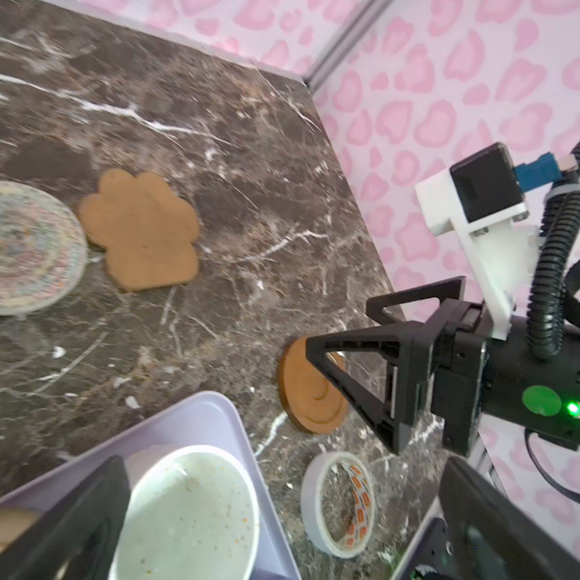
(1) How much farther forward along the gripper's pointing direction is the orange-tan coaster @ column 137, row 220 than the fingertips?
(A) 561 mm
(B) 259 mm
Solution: B
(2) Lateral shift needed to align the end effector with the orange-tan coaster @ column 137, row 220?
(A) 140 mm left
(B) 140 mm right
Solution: A
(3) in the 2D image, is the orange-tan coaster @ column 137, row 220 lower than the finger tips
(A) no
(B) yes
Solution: A
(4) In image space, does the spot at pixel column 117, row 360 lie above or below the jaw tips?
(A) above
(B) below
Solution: A
